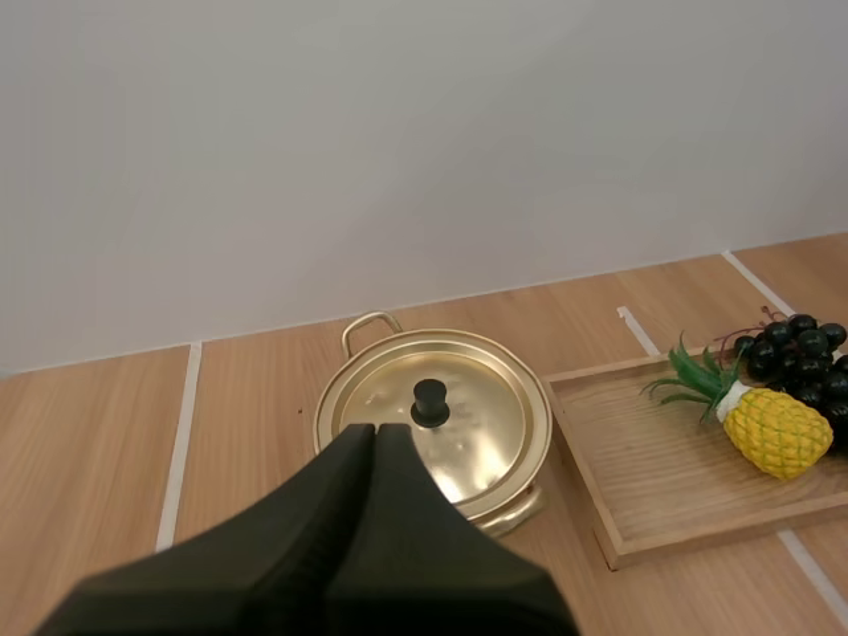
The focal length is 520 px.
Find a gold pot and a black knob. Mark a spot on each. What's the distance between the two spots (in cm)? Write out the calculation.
Gold pot: at (475, 410), depth ≈ 37.2 cm
Black knob: at (431, 411), depth ≈ 35.2 cm
Difference across the image ≈ 3.1 cm
Depth difference = 37.2 − 35.2 = 2.0 cm
Distance = √(difference across the image² + depth difference²) = √(3.1² + 2.0²) = 3.7 cm
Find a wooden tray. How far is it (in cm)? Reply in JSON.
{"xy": [669, 484], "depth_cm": 39.2}
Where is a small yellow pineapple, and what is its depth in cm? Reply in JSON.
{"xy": [782, 436], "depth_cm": 36.1}
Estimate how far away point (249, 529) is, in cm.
7.0
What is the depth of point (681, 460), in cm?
40.7
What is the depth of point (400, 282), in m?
0.544
